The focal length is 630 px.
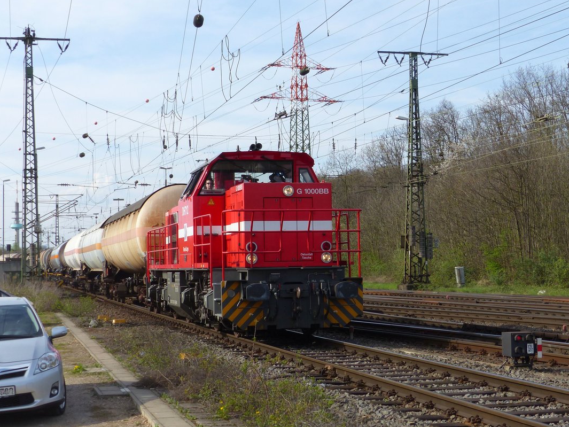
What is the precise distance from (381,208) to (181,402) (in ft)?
121

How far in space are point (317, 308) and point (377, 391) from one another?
352cm

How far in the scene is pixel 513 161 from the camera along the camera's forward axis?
32.3 m

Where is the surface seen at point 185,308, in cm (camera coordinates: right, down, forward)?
(-222, 212, 1410)

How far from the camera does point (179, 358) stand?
9161 mm

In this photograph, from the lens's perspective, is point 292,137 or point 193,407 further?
point 292,137

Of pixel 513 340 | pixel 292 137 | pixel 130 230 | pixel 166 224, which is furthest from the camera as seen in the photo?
pixel 292 137

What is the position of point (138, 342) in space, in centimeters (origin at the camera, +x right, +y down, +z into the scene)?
(-285, 253, 1228)

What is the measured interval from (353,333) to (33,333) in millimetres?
7928

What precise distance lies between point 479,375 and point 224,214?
599 cm

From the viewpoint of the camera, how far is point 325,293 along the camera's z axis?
37.5ft

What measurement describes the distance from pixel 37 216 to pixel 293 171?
17812 mm

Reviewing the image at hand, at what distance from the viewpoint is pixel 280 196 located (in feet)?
38.9

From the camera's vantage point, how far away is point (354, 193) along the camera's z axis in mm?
47796

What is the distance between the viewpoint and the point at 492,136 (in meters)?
37.5

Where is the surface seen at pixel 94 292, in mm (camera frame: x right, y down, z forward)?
(-9258, 3825, 30632)

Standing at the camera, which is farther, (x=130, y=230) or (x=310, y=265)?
(x=130, y=230)

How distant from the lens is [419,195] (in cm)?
3121

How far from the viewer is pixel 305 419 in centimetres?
588

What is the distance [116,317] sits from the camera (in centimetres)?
1868

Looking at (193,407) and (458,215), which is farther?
(458,215)

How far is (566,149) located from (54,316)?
2513 cm

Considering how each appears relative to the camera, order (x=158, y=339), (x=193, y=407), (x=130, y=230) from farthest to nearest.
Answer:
(x=130, y=230) → (x=158, y=339) → (x=193, y=407)
